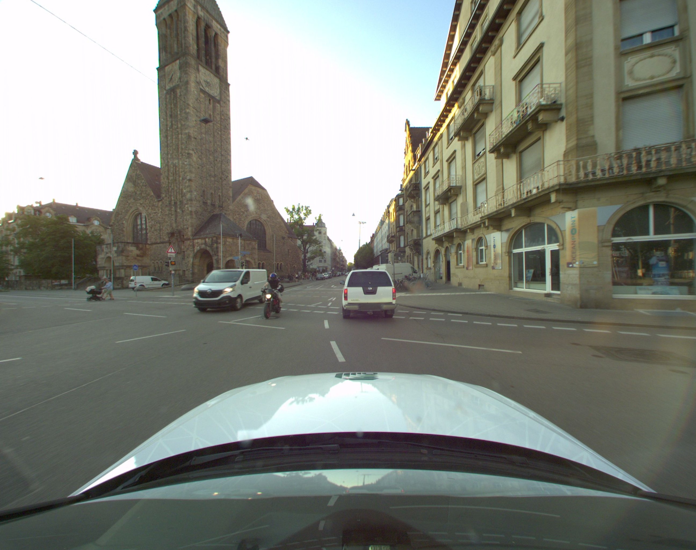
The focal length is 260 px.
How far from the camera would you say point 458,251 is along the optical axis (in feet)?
71.9

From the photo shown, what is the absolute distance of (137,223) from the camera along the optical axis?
43.0 meters

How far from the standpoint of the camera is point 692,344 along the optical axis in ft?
18.1

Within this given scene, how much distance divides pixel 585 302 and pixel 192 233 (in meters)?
42.0

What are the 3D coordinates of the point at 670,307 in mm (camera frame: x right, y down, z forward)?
(10948, 1164, 8987)

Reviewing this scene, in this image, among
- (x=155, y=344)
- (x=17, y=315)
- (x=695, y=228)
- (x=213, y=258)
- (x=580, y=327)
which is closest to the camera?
(x=155, y=344)

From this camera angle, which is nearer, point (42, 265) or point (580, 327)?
point (580, 327)

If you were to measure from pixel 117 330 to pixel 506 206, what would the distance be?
54.0 ft

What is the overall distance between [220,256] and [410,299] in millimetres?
28573

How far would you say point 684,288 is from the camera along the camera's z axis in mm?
9668

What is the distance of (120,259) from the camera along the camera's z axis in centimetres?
3764

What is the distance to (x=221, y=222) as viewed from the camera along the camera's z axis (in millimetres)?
37332

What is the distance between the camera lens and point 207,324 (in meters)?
8.41

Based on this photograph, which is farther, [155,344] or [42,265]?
[42,265]

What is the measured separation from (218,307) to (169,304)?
5.81 m

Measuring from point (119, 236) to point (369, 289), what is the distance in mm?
54517

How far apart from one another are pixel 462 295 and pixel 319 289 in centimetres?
1488

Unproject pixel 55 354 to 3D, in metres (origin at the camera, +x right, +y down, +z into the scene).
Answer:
(-6.21, 1.67, 5.44)

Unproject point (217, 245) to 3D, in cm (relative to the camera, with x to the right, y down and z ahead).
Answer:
(-1780, -370, 3431)

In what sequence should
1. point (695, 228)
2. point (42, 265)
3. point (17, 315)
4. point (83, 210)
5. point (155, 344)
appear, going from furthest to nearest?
point (83, 210)
point (42, 265)
point (17, 315)
point (695, 228)
point (155, 344)

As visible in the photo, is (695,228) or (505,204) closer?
(695,228)

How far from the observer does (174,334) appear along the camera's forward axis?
710cm

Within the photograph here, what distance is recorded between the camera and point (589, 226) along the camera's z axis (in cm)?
986
